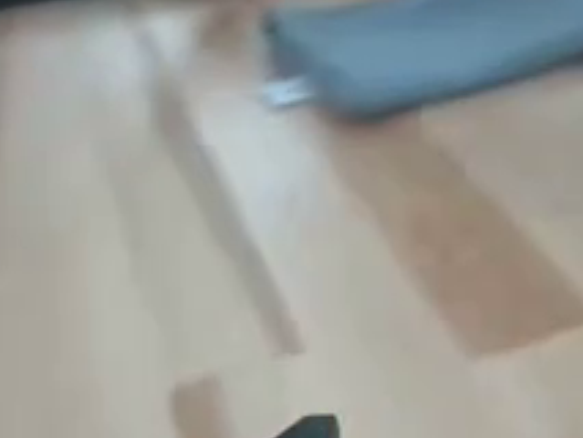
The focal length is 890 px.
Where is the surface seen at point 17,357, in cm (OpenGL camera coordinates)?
(-8.5, -4.4, -29.2)

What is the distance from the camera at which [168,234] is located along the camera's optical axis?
1.125 ft

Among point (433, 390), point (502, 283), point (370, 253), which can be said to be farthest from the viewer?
point (370, 253)

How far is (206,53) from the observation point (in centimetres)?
48.8

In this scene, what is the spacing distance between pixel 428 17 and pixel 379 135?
102mm

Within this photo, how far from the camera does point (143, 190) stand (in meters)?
0.373

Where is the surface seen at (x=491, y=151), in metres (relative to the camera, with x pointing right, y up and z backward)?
(0.084, 0.028, -0.368)

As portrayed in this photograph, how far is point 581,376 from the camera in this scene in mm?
250

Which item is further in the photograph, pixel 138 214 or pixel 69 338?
pixel 138 214

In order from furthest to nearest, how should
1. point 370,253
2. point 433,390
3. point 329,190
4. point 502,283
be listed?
point 329,190, point 370,253, point 502,283, point 433,390

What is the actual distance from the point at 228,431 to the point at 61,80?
0.277 m

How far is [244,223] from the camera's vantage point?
1.122 ft

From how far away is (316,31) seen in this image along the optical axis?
1.483 ft

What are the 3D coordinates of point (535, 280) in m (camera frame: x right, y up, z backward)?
(0.082, -0.021, -0.291)

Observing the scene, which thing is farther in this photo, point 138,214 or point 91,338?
point 138,214

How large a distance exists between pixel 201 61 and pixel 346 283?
21.5 cm

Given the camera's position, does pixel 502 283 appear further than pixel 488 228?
No

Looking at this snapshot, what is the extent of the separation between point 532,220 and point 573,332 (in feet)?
0.212

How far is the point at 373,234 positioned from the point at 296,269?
33 mm

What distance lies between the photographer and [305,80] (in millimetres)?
434

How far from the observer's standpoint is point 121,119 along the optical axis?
16.94 inches

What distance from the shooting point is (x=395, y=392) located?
0.837 feet

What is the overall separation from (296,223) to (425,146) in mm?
75
